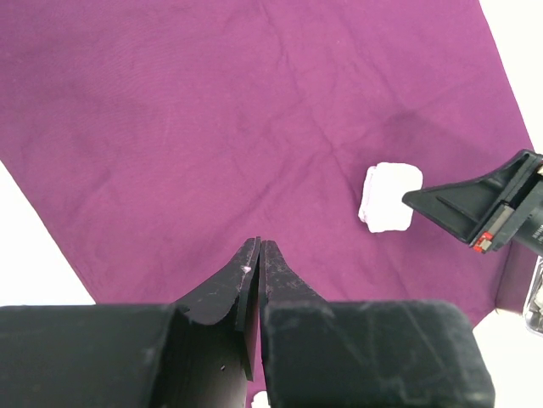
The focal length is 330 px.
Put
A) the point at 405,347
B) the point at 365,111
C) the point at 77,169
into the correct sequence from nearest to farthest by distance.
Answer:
the point at 405,347, the point at 77,169, the point at 365,111

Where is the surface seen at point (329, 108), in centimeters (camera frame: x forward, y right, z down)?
(39.4, 6.6, -11.9)

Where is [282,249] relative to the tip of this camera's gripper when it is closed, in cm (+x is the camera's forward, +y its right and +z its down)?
(22.9, 1.6, 3.0)

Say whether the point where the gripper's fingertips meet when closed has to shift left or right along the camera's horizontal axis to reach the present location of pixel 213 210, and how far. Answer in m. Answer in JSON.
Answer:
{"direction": "left", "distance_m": 0.059}

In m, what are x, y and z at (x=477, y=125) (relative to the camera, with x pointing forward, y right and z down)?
(0.458, 0.284, -0.116)

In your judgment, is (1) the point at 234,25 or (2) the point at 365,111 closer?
(1) the point at 234,25

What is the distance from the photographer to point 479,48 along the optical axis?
0.457 m

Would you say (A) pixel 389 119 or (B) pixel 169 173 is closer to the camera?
(B) pixel 169 173

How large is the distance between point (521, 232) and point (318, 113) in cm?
23.6

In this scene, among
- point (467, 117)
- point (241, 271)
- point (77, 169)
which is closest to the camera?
point (241, 271)

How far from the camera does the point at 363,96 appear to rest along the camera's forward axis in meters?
0.407

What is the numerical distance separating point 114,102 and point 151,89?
38 mm

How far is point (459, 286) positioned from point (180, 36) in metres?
0.467

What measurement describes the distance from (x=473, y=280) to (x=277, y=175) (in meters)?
0.319

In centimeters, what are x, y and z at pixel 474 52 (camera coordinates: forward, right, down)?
(45.5, 27.8, -21.6)

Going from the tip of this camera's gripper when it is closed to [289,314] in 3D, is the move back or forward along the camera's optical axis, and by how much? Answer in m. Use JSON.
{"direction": "back", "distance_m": 0.116}

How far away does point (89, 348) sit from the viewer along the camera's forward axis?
0.031m

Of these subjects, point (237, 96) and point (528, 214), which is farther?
point (237, 96)

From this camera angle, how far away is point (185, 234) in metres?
0.346

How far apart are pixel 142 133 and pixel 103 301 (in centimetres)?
17.0

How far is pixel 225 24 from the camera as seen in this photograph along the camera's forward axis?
14.03 inches

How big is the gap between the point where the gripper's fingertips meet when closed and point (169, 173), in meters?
0.223

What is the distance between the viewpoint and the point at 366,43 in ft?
1.333

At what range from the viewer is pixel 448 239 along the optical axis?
1.464ft

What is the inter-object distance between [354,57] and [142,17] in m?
0.241

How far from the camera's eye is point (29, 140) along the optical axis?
303mm

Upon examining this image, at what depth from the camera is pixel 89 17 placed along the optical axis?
31.8 centimetres
